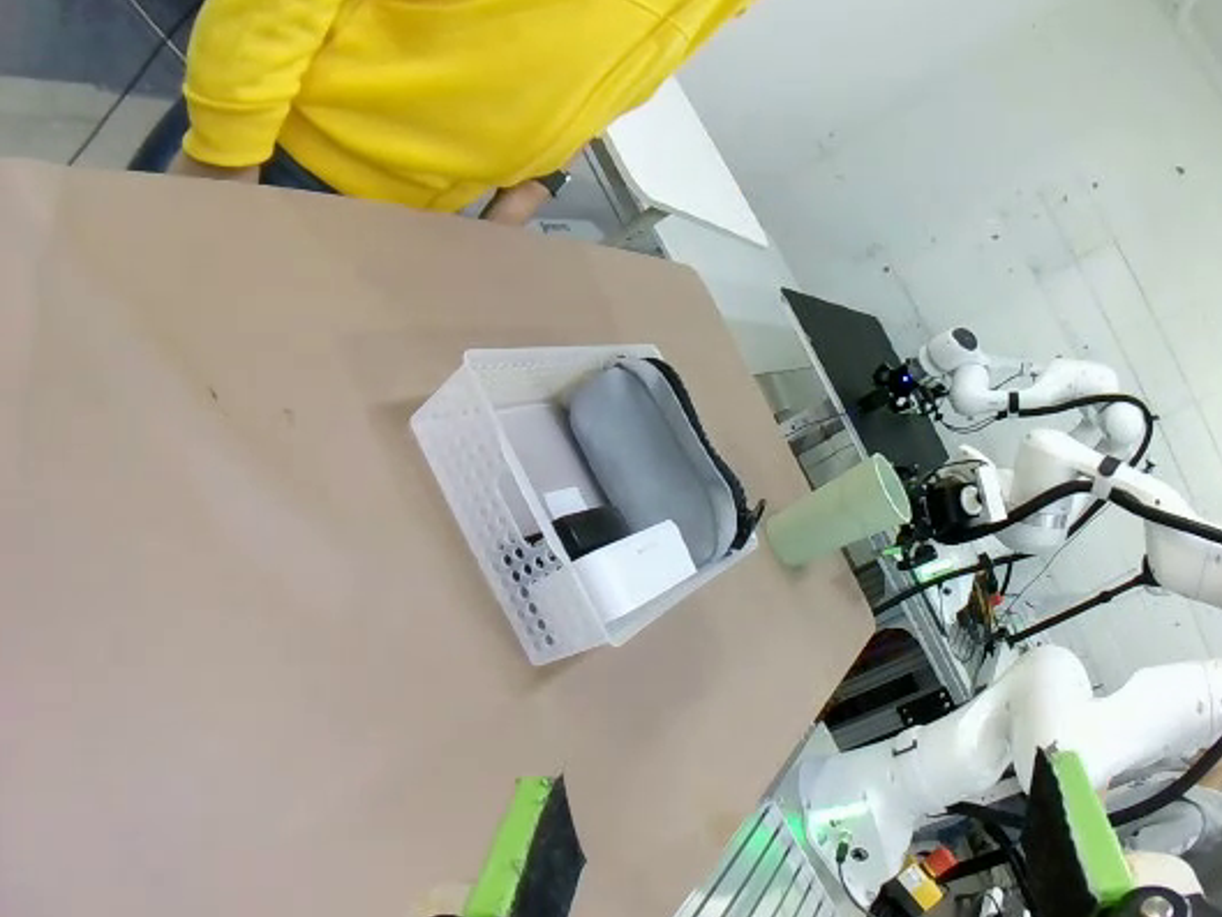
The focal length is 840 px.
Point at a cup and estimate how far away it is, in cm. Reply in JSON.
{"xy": [862, 504], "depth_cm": 95.2}
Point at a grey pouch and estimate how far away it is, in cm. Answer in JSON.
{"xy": [652, 458], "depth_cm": 70.1}
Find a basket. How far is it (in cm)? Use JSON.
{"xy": [493, 430], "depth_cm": 51.3}
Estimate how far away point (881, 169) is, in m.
2.80
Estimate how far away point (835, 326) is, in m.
2.28
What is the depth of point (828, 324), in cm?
222.4
